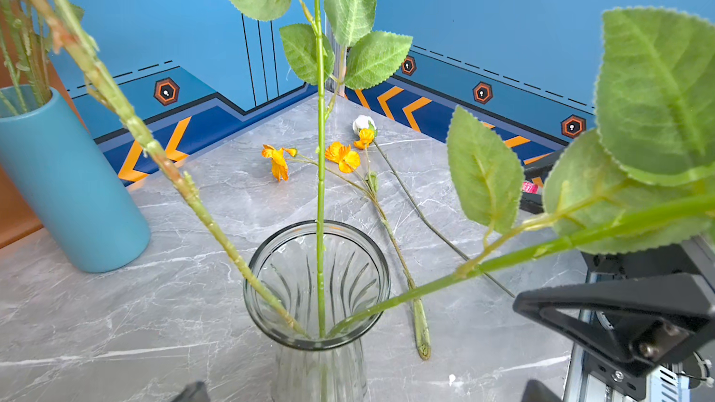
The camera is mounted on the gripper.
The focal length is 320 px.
The longest visible dimension of the blue vase is eight inches.
